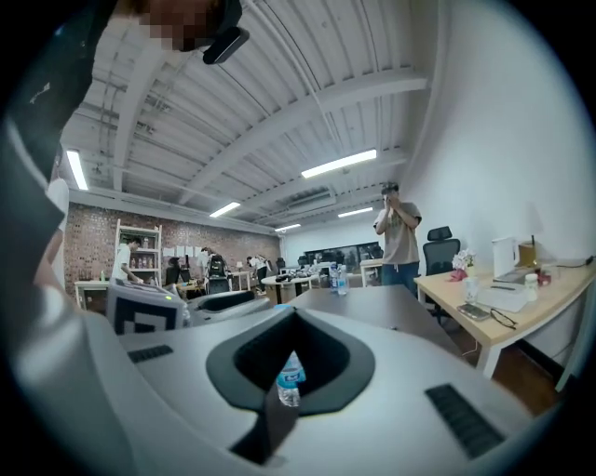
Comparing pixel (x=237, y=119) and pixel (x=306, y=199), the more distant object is pixel (x=306, y=199).
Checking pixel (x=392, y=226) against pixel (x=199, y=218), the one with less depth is pixel (x=392, y=226).
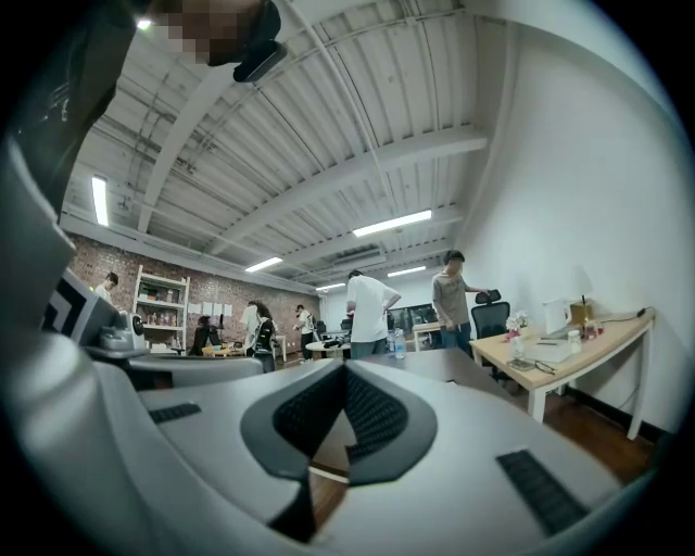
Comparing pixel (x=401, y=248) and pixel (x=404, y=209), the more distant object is pixel (x=401, y=248).
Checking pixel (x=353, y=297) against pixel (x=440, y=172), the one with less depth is pixel (x=353, y=297).
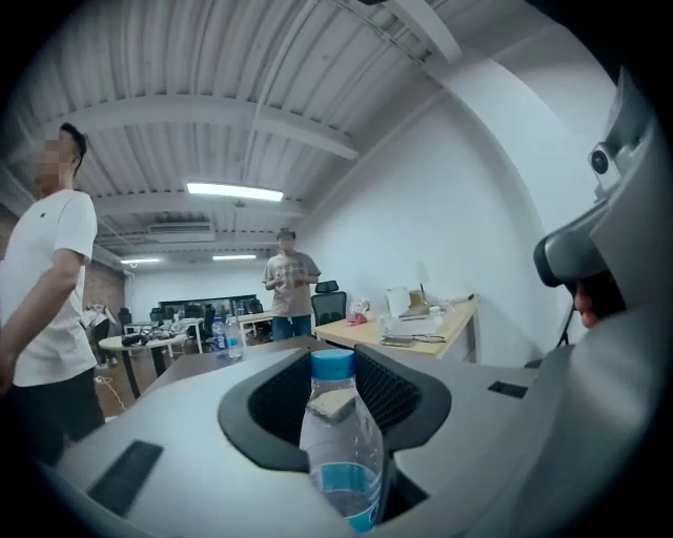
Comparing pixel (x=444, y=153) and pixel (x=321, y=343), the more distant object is pixel (x=444, y=153).
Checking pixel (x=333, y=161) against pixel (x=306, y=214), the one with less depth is pixel (x=333, y=161).
